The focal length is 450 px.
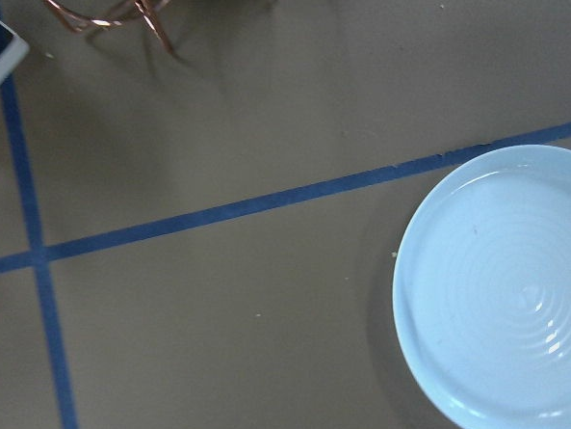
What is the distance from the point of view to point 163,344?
0.867ft

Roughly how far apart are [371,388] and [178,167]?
177 mm

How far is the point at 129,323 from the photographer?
0.859ft

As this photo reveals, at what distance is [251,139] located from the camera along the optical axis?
10.67 inches

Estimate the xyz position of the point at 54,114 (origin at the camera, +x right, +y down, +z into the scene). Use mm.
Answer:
(-137, -59, 264)

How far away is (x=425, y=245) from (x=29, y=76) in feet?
0.854

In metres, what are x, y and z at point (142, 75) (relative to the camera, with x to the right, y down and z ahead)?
(-0.087, -0.084, 0.271)

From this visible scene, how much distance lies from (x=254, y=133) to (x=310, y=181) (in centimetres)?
4.5

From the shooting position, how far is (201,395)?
0.874ft

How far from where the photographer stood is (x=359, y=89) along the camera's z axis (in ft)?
0.914

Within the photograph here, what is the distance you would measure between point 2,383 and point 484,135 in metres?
0.325

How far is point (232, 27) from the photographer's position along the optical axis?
276 millimetres

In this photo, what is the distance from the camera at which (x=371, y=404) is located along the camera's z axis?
273 millimetres

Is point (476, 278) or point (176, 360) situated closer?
point (176, 360)

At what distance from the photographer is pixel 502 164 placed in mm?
286

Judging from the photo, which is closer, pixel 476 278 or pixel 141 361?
pixel 141 361

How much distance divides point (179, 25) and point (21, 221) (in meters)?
0.150

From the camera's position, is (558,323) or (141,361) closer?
(141,361)

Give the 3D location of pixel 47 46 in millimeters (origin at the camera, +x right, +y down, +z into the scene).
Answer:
(-143, -101, 267)

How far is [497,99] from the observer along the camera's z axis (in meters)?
0.288

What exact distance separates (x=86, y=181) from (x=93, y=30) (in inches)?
3.67
